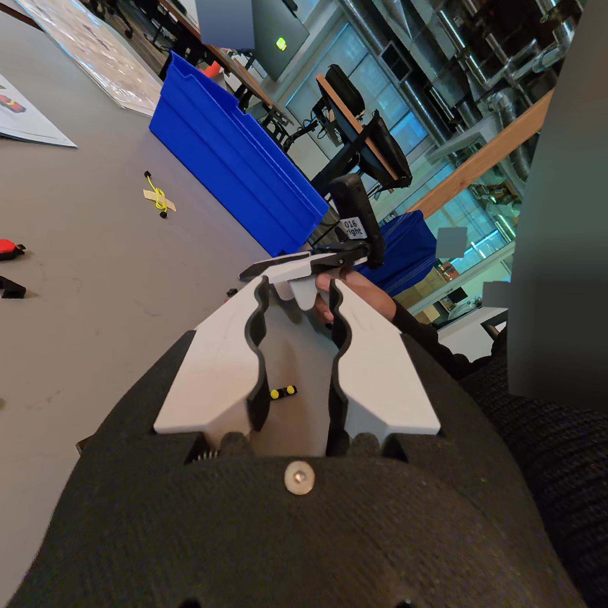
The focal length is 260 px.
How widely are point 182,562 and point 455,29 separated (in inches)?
192.81

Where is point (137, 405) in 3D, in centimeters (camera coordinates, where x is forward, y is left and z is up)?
(6.8, 4.4, -2.7)

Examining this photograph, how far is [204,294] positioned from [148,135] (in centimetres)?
29.1

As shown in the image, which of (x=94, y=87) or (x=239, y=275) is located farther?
(x=94, y=87)

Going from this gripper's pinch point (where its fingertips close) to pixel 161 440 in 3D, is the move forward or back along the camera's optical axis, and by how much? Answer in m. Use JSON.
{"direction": "back", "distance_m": 0.093}

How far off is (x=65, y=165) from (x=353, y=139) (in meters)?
1.621

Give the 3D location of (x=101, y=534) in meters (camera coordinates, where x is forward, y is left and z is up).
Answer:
(0.045, 0.036, -0.040)

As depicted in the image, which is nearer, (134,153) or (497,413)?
(497,413)

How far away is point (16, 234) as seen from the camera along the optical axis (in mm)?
162

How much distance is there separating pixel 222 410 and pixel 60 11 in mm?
687

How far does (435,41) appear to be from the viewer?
143.99 inches

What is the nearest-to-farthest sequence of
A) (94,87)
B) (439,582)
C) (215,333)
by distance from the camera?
(439,582) → (215,333) → (94,87)

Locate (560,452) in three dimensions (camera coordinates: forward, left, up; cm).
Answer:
(15.2, -15.3, -8.8)

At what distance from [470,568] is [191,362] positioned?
0.077 meters

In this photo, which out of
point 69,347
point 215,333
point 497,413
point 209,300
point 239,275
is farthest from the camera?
point 239,275

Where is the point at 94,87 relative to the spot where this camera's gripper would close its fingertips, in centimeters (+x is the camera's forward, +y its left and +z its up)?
(18.7, 27.8, 27.4)

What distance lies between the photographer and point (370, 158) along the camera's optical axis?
5.069 feet

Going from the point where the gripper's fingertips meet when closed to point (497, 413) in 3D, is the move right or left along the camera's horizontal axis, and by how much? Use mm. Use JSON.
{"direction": "right", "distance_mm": 154}

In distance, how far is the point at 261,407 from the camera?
73 millimetres

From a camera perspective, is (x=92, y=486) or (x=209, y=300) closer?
(x=92, y=486)

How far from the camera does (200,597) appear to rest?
3.7 cm

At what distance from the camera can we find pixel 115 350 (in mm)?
163

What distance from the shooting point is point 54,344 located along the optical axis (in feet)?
0.467

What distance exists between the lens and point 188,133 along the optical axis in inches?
14.51

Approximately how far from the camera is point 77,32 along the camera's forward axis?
0.396 metres

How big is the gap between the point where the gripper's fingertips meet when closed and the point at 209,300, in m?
0.141

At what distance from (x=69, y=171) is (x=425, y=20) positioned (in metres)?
5.140
